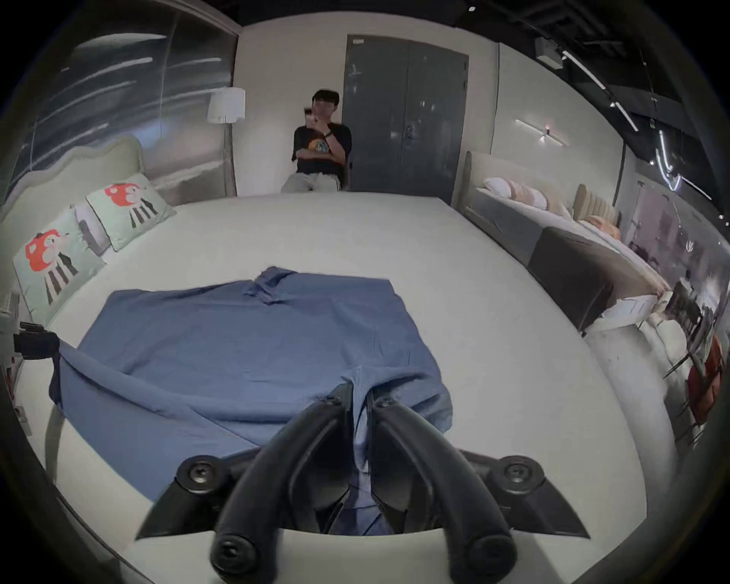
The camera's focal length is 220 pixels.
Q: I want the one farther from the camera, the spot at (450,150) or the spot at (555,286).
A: spot at (450,150)
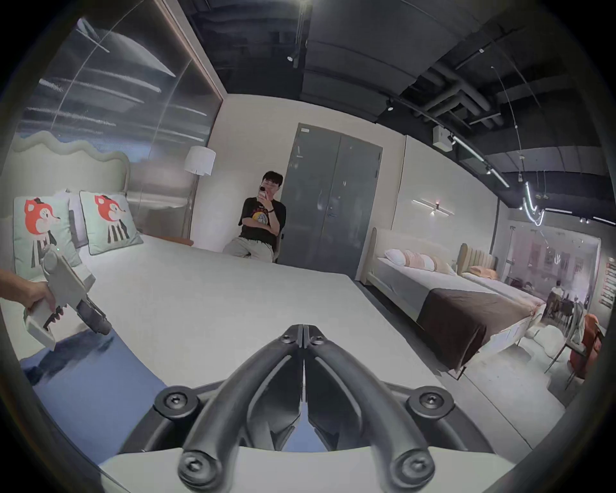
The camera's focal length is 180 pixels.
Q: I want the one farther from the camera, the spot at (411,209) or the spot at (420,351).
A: spot at (411,209)
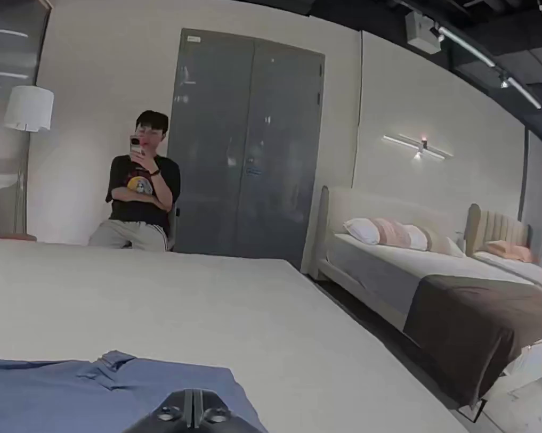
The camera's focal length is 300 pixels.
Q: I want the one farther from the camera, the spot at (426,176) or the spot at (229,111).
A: spot at (426,176)
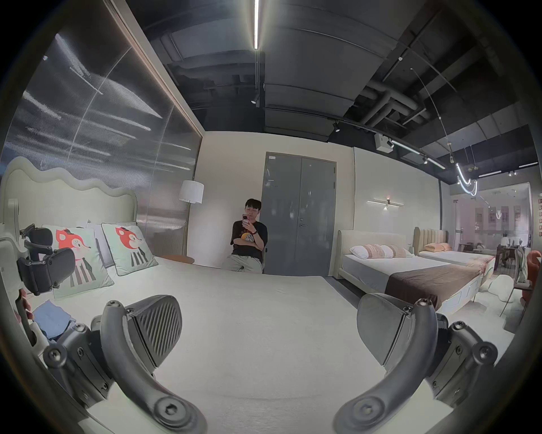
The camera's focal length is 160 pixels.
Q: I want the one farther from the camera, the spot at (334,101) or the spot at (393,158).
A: spot at (393,158)
